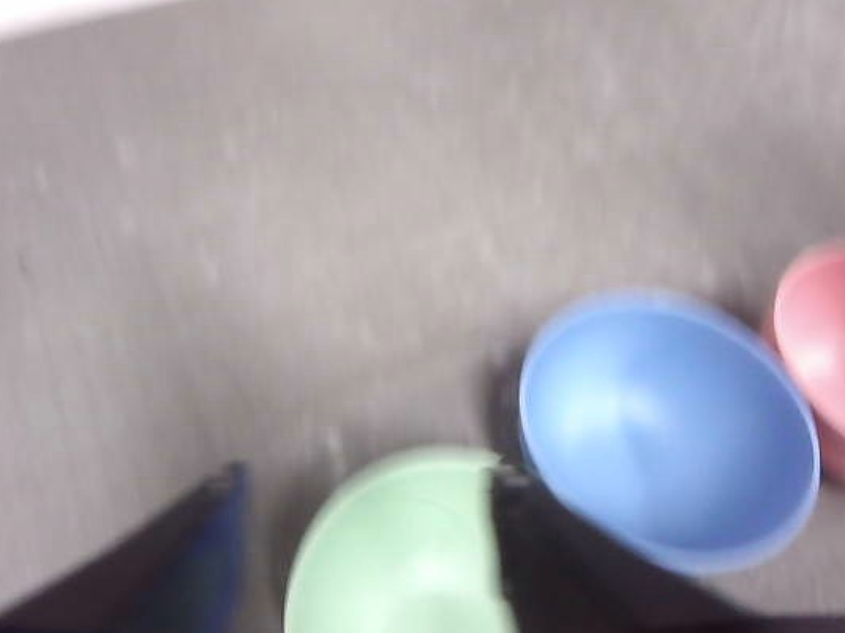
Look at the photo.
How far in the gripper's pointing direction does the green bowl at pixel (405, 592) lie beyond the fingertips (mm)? Looking down the gripper's axis, the fingertips are behind the green bowl at pixel (405, 592) by 195 mm.
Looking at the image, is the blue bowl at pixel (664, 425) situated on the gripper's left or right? The blue bowl at pixel (664, 425) is positioned to the gripper's right.
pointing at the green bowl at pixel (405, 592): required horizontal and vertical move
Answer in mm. To face the green bowl at pixel (405, 592) head-on, the hand should translate 20 mm right and 188 mm down.
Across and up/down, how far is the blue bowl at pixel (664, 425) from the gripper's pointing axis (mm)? The alignment correction needed for the blue bowl at pixel (664, 425) in the end effector's frame is 180 mm right and 131 mm down.
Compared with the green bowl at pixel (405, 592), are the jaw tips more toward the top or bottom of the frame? The jaw tips are closer to the top edge than the green bowl at pixel (405, 592).
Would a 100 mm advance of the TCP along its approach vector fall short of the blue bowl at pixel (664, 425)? yes
